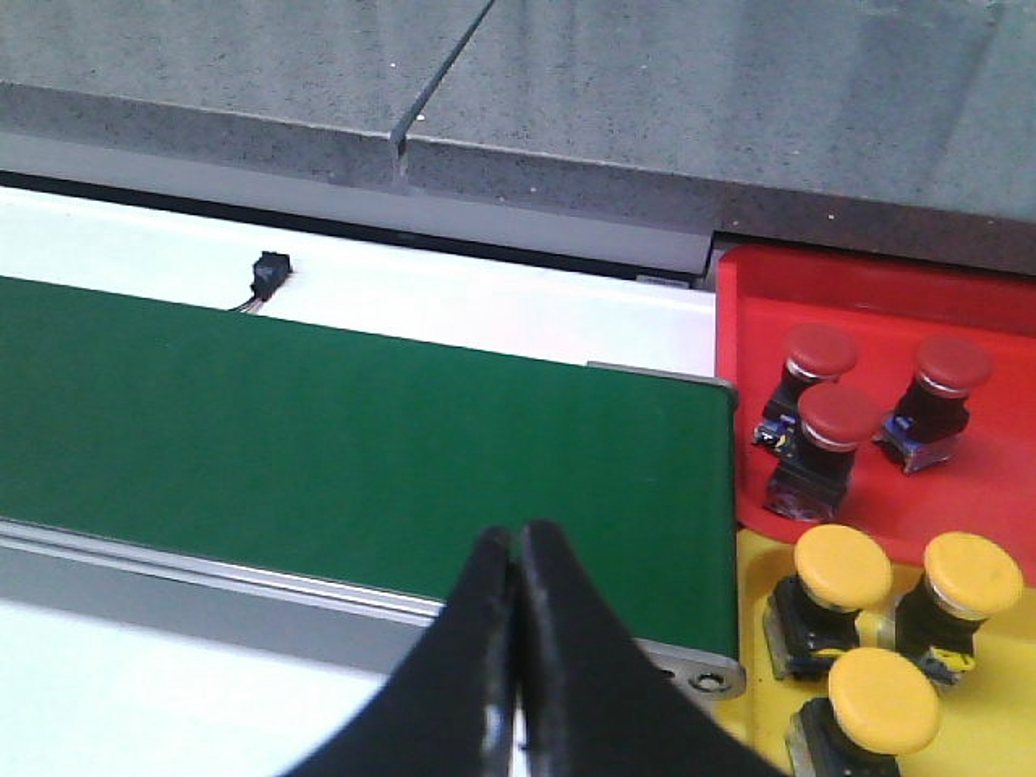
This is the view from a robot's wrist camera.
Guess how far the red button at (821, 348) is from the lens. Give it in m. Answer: It's 0.419 m away.
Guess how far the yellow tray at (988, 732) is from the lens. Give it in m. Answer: It's 0.350 m away.
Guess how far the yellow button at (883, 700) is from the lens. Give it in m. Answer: It's 0.284 m away.
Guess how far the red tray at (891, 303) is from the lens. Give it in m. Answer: It's 0.557 m away.
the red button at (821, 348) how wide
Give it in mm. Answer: Looks like 35 mm.
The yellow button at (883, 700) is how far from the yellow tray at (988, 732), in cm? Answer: 11.0 cm
